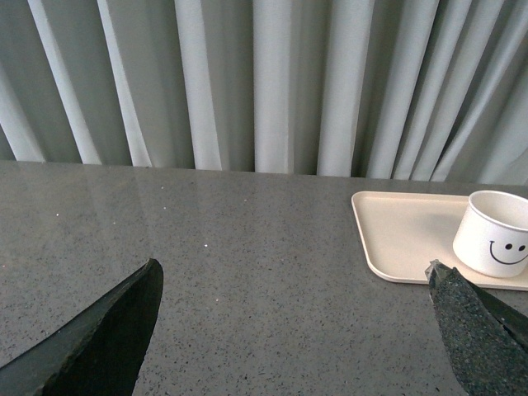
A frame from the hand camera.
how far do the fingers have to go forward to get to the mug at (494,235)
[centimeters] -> 23.8 cm.
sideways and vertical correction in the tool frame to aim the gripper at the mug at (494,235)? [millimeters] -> 267 mm to the right, 158 mm down.
